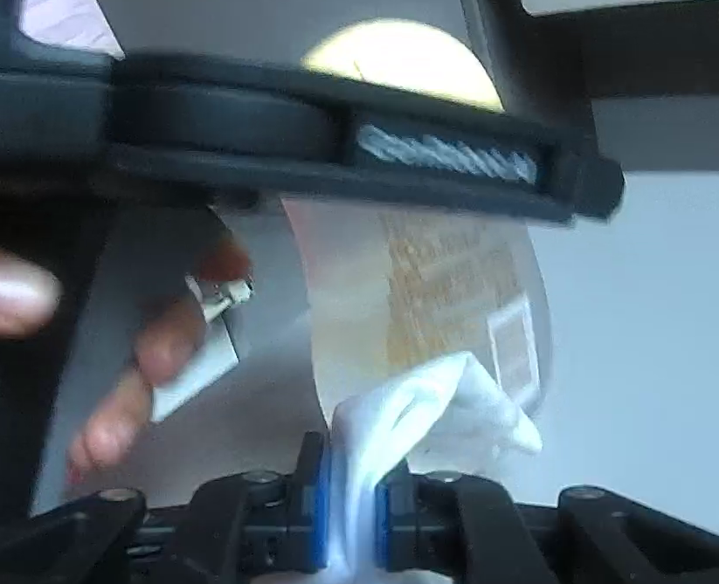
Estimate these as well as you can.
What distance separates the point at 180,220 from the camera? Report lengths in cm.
About 14.6 cm.
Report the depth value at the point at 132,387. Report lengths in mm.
It's 153 mm away.
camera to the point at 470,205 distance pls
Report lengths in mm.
The depth is 122 mm.
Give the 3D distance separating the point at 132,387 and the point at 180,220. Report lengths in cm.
Roughly 4.3 cm in a straight line.
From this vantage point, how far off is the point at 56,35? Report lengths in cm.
Around 68.5 cm.
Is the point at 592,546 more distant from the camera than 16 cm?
Nope
